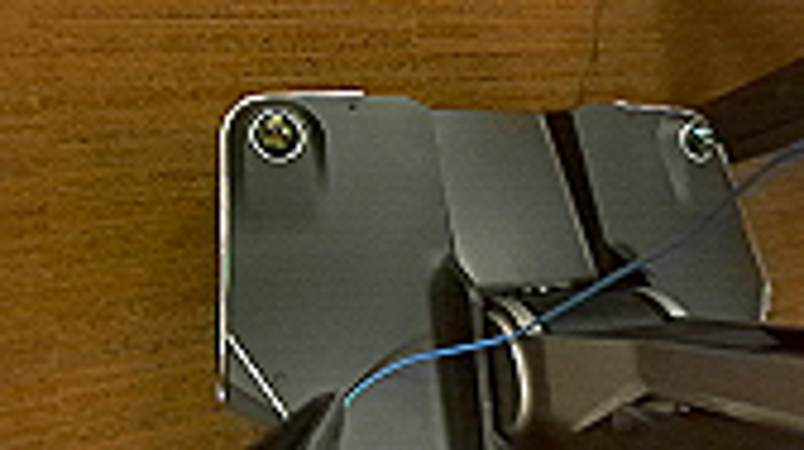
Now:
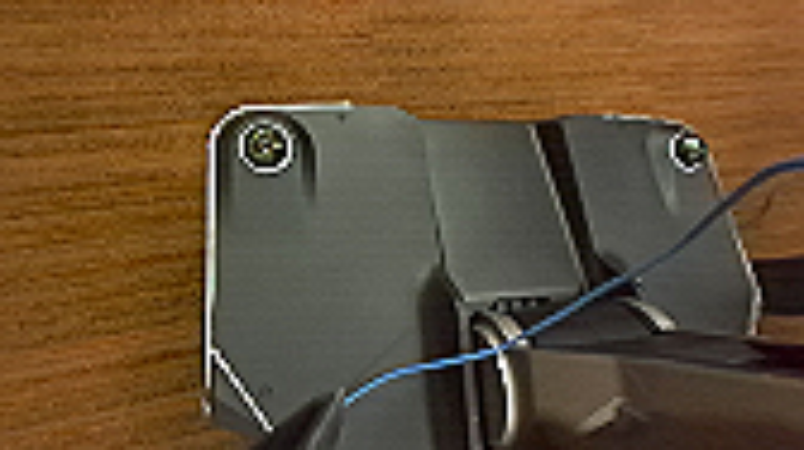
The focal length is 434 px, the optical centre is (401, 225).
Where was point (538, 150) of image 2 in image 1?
[547, 140]
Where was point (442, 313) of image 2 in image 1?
[454, 301]
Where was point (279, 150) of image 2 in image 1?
[290, 140]
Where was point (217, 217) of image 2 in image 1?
[231, 207]
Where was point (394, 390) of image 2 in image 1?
[410, 374]
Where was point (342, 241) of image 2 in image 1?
[353, 230]
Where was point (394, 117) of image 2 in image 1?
[406, 107]
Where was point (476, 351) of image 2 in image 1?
[490, 337]
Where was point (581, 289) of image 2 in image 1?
[592, 276]
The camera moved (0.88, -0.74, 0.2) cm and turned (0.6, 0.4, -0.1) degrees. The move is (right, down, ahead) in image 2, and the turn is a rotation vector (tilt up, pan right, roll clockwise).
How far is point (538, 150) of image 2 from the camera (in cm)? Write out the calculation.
In image 1: (547, 140)
Lens distortion: small
Corrected for the turn = (547, 140) rotated by (-0.6, -0.4, 0.1) degrees = (543, 145)
Parallax in x = 543 - 538 = 5 px, too small to triangulate
Estimated depth ≈ 59.1 cm
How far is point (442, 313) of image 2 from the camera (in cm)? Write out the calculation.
In image 1: (454, 301)
Lens distortion: small
Corrected for the turn = (454, 301) rotated by (-0.6, -0.4, 0.1) degrees = (451, 306)
Parallax in x = 451 - 442 = 9 px, too small to triangulate
Estimated depth ≈ 43.5 cm
